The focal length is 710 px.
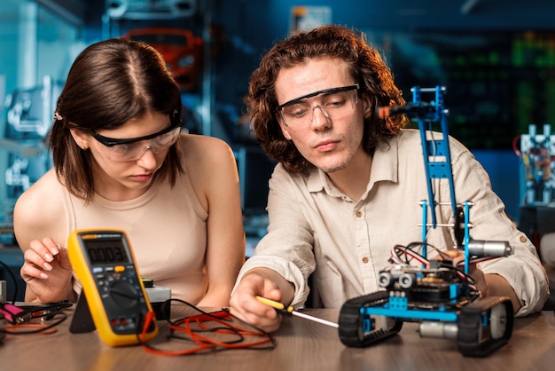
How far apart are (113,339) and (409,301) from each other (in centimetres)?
48

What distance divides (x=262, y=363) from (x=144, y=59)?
84cm

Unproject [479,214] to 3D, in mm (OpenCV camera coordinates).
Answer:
(454, 65, 1602)

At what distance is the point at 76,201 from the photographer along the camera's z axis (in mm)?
1796

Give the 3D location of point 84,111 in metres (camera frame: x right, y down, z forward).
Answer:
(-0.43, -0.16, 1.57)

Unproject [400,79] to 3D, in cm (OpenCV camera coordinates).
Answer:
(103, -88, 594)

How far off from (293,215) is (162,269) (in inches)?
14.3

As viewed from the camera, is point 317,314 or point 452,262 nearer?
point 452,262

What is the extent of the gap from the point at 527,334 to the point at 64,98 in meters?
1.12

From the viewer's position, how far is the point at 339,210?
1816 millimetres

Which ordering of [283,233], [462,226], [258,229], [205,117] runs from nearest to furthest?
[462,226], [283,233], [258,229], [205,117]

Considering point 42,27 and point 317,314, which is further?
point 42,27

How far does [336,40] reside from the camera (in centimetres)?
179

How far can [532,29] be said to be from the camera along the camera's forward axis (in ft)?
19.4

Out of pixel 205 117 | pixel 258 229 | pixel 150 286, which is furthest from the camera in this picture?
pixel 205 117

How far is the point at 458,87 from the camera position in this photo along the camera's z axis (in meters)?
5.95

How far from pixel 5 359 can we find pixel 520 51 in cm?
556

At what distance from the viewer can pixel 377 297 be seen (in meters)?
1.17

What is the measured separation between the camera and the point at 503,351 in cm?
114

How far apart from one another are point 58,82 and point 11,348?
4.89 m

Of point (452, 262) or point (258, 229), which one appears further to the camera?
point (258, 229)

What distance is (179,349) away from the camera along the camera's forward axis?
3.84ft

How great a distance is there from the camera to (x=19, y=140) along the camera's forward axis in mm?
5434
